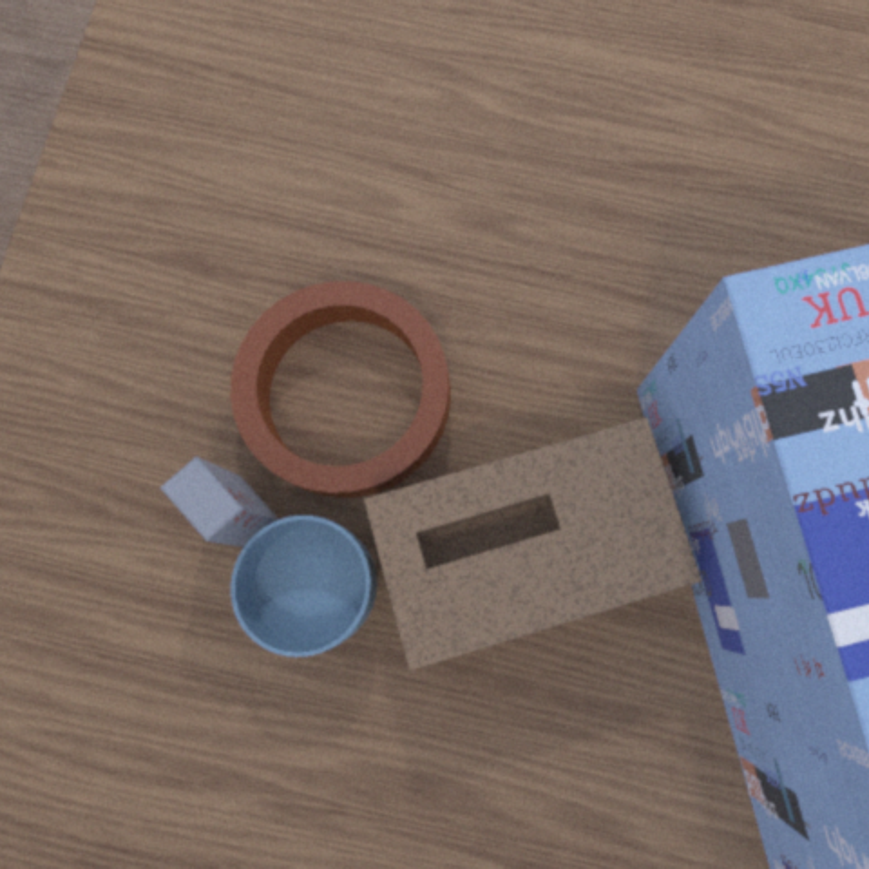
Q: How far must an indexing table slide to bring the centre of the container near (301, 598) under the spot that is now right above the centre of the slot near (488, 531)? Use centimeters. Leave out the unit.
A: 8
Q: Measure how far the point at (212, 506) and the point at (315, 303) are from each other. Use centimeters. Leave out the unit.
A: 11
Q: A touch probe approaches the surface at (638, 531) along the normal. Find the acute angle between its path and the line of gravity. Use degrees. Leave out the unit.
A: 0
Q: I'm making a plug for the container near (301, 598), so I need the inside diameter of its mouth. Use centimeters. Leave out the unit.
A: 6
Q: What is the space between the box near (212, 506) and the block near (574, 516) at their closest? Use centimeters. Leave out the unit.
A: 5
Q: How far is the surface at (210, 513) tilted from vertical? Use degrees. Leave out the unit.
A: 90
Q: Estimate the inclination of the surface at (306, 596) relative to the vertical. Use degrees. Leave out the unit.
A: 90
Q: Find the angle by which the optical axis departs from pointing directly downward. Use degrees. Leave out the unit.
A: 11
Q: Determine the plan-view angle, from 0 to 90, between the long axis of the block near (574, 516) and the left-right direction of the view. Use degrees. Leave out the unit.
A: 16
